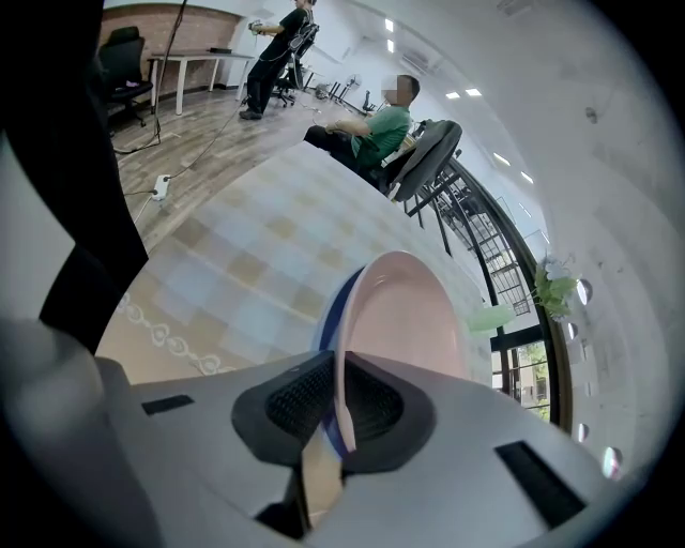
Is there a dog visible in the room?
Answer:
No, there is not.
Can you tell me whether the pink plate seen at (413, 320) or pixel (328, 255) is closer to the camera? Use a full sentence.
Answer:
Comparing the pink plate seen at (413, 320) and pixel (328, 255), the smaller distance from the camera belongs to the pink plate seen at (413, 320).
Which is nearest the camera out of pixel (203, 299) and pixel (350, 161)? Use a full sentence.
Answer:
Of pixel (203, 299) and pixel (350, 161), the camera is closer to pixel (203, 299).
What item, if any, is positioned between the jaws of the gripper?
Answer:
A pink plate or shallow dish.
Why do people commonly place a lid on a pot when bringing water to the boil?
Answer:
A lid traps heat and steam, so the water boils more quickly.
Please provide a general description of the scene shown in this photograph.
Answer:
A wide-angle view shows a gripper above a table covered with a checked cloth, in a bright room with a wooden-looking floor and large windows. One person in a green top is seated beyond the table, while another person in dark clothing stands farther back. Office chairs, a white desk and cables are also visible in the background.
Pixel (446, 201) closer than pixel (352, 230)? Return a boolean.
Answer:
False
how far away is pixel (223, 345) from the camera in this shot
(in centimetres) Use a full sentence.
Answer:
Along the camera's viewing axis, pixel (223, 345) is 11.0 centimeters out.
